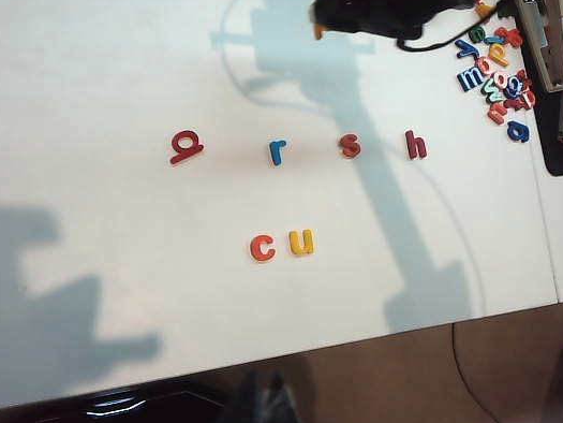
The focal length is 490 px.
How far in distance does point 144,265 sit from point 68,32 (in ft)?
0.68

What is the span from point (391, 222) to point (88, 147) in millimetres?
302

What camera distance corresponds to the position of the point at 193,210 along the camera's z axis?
43.7 cm

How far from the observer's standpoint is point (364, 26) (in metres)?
0.35

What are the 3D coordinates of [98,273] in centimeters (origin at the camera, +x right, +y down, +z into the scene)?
(-14.6, 4.9, 40.2)

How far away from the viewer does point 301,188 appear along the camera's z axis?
48.0 centimetres

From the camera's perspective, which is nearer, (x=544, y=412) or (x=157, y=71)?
(x=157, y=71)

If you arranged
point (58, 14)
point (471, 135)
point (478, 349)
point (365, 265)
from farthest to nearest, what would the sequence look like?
point (478, 349)
point (471, 135)
point (365, 265)
point (58, 14)

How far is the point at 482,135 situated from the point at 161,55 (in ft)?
1.25

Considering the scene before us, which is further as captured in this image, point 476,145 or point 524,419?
point 524,419

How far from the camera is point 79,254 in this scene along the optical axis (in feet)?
1.31

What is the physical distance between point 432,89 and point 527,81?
161mm

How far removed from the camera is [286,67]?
49.5 cm

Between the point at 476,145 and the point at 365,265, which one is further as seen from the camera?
the point at 476,145

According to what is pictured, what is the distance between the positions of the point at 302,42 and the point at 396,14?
189 mm

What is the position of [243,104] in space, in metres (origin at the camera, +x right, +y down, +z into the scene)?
(-0.036, -0.103, 0.470)

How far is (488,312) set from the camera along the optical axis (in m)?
0.54

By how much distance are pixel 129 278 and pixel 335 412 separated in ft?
3.28

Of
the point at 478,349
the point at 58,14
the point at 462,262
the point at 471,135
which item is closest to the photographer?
the point at 58,14

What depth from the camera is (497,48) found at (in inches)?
24.06

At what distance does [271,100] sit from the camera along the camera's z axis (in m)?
0.48

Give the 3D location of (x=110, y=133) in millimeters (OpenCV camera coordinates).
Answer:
(-144, -66, 421)

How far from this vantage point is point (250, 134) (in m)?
0.47
